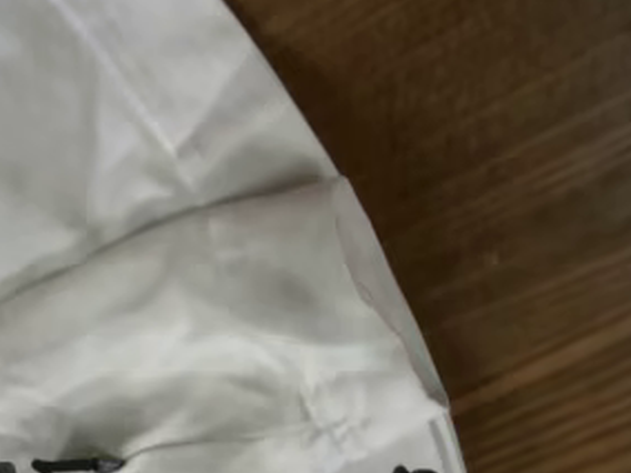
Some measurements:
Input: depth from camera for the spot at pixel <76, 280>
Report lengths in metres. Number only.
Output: 0.151
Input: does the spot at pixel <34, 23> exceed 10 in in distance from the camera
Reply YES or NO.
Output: NO
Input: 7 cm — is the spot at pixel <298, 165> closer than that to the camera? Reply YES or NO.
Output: NO
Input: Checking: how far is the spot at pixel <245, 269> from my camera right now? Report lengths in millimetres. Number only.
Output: 148
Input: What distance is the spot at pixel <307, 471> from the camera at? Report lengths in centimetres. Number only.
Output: 16.0
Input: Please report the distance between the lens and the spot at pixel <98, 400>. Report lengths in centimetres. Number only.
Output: 15.9
